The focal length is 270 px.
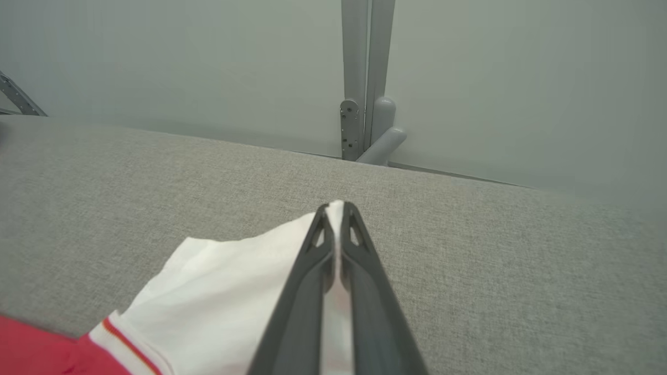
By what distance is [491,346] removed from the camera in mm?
139

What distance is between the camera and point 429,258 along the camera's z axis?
0.560ft

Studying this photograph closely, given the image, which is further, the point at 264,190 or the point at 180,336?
the point at 264,190

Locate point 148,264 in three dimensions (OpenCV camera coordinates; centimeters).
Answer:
(-12.1, 5.0, 17.2)

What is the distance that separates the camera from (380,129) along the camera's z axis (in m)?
0.50

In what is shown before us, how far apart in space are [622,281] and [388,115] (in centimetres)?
36.9

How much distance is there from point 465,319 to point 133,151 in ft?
0.98

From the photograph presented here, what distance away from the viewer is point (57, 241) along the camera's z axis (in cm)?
18.5

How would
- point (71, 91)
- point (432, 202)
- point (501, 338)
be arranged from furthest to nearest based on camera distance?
point (71, 91)
point (432, 202)
point (501, 338)

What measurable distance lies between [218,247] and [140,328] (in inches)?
2.46

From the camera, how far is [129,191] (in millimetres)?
212

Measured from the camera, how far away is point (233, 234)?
0.18m

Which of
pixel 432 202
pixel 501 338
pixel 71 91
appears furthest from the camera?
pixel 71 91

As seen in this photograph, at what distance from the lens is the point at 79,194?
0.697 feet

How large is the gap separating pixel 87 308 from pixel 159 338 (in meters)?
0.05

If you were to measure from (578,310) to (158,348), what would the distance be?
239 millimetres

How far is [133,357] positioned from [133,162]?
0.16 m

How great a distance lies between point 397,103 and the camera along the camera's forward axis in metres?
0.45

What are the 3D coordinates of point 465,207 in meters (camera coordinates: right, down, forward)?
(0.095, 0.015, 0.198)

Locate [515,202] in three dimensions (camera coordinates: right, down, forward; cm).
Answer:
(13.4, 1.1, 20.2)

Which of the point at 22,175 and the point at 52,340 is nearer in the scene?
the point at 52,340

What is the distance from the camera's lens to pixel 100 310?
0.507 ft
